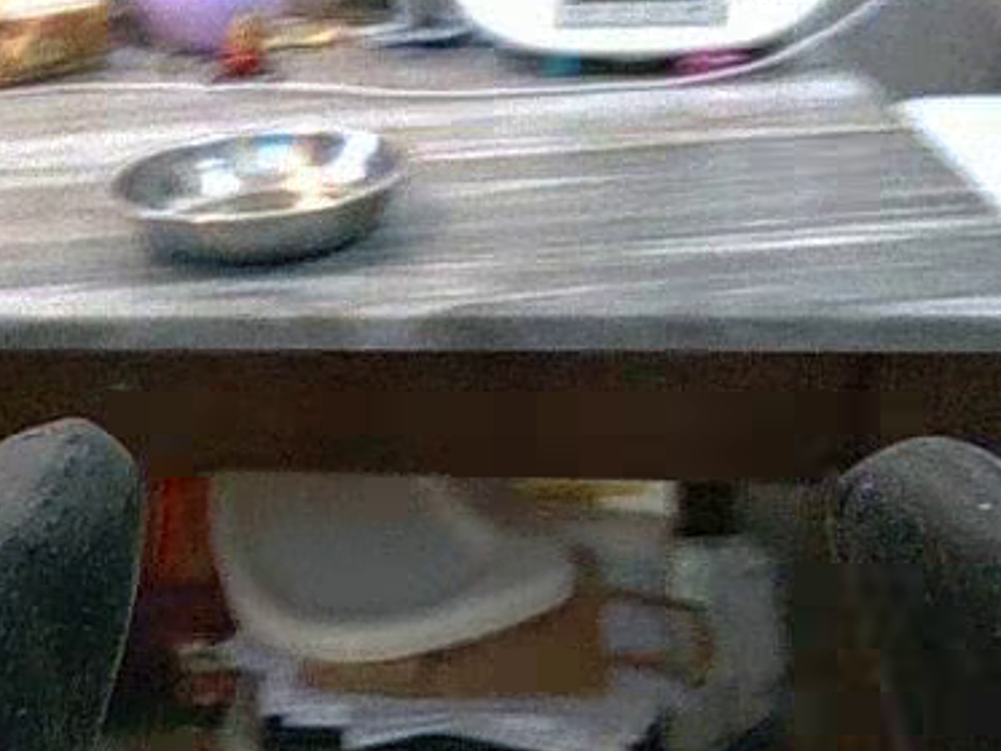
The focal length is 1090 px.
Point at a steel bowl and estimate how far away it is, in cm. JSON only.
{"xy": [275, 167], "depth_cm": 51.4}
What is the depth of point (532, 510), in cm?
96.1
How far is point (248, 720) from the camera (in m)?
0.870
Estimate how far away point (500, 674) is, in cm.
83.5
